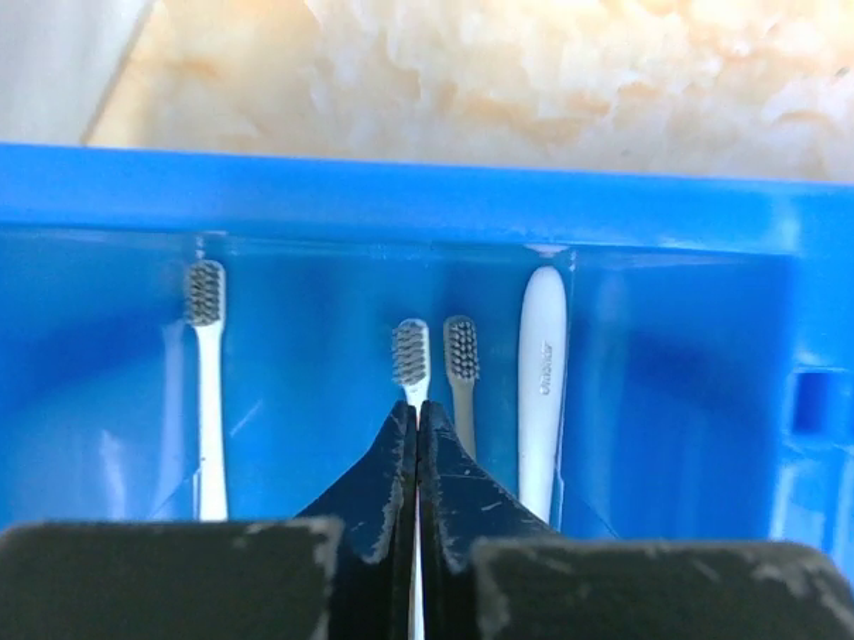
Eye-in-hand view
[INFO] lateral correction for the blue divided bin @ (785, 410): Right
